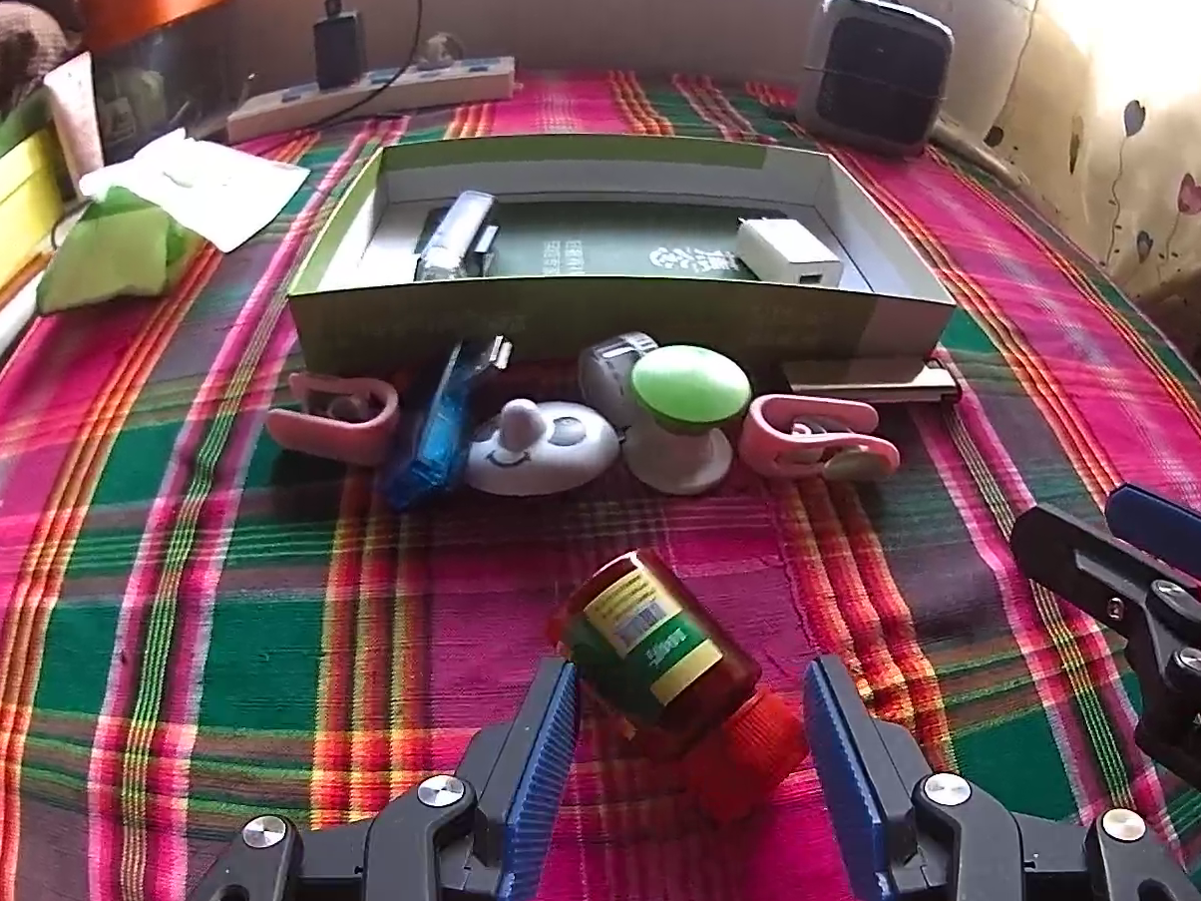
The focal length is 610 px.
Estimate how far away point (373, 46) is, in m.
0.453
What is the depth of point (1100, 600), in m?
0.114
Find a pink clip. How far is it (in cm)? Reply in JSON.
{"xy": [790, 437], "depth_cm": 17.8}
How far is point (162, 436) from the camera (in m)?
0.165
